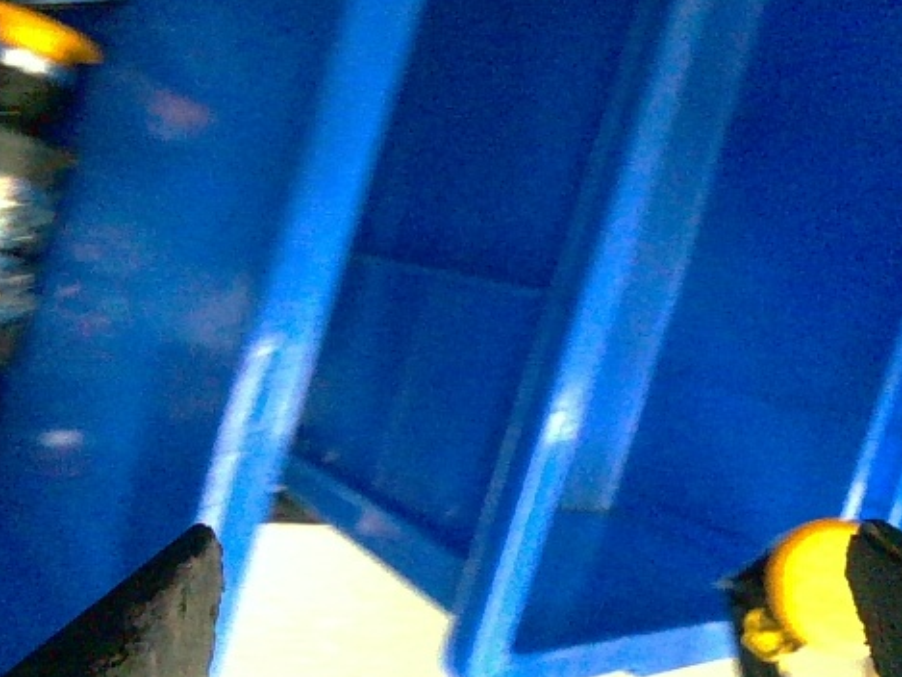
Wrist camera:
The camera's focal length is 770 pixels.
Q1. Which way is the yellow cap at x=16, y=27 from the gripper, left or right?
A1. Left, judging by the image.

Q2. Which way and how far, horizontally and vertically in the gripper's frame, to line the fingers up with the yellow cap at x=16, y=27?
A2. It's 14.9 cm to the left and 4.4 cm up.

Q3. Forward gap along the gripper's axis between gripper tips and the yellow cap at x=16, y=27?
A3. I'd say 19.1 cm.

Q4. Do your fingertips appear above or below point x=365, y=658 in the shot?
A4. In the shot, the fingertips are above point x=365, y=658.

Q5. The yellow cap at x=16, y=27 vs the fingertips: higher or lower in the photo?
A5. The yellow cap at x=16, y=27 is higher in the photo.

